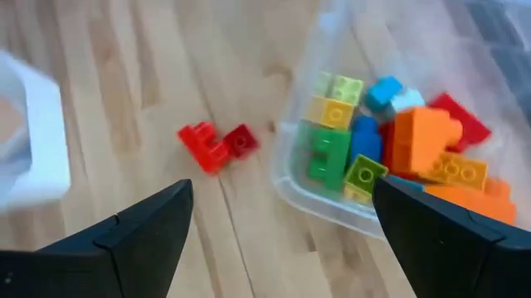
Question: Lit by the same flash from equal distance, which of the red studded block at (241, 141) or the orange block at (428, 132) would block less of the light?
Answer: The red studded block.

Question: Suppose the red studded block at (241, 141) gets packed so it sits right over the orange block at (428, 132). In the photo, does the red studded block at (241, 141) move left or right?
Answer: Right.

Question: If this photo were flipped left-to-right, on which side would the orange block at (428, 132) appear, left or right?
Answer: Left.

Question: Is it a mistake to try to cover the red studded block at (241, 141) with a cloth cut exactly to the outline of the orange block at (428, 132)?
Answer: No.

